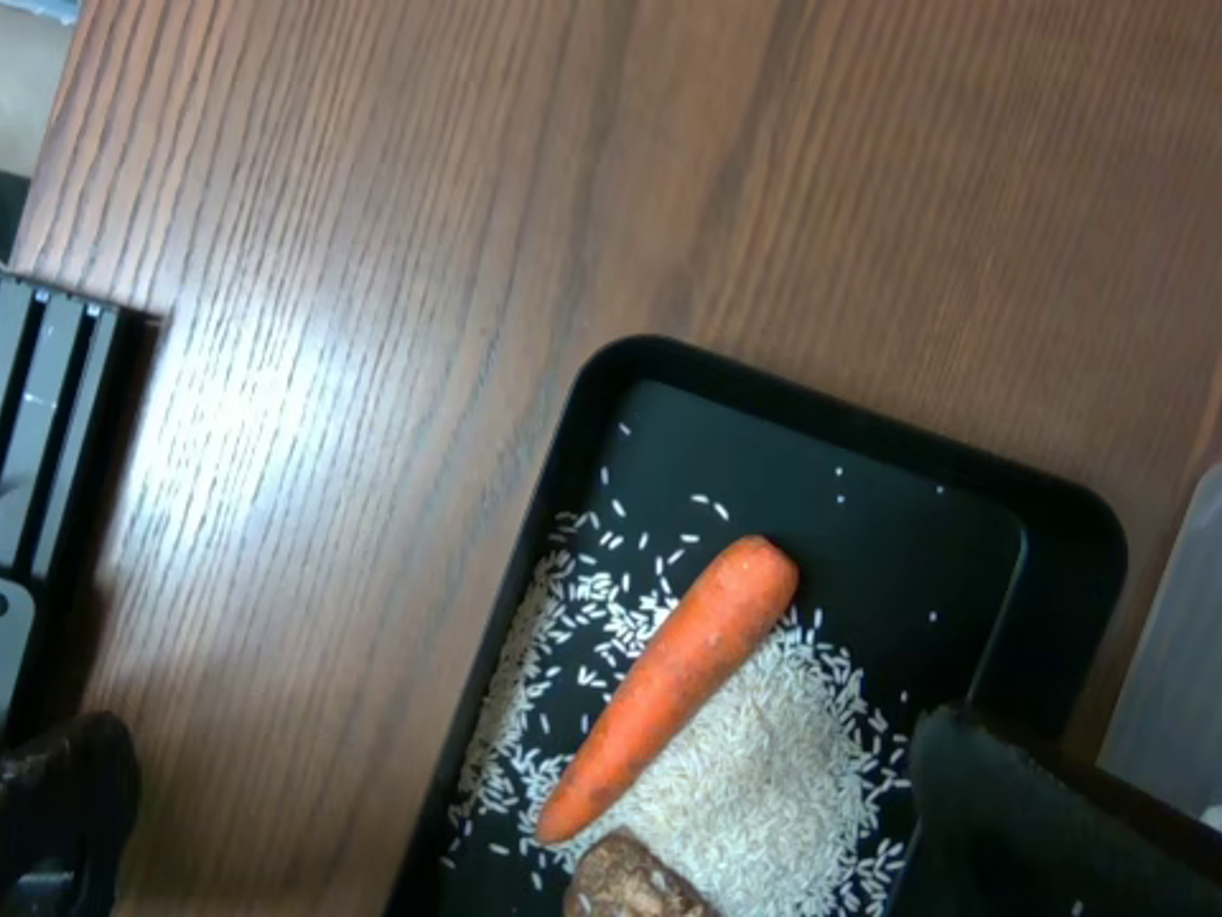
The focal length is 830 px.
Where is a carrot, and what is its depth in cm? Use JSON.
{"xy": [714, 632], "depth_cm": 28.0}
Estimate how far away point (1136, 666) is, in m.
0.297
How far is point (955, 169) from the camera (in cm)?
30.0
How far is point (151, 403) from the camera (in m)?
0.314
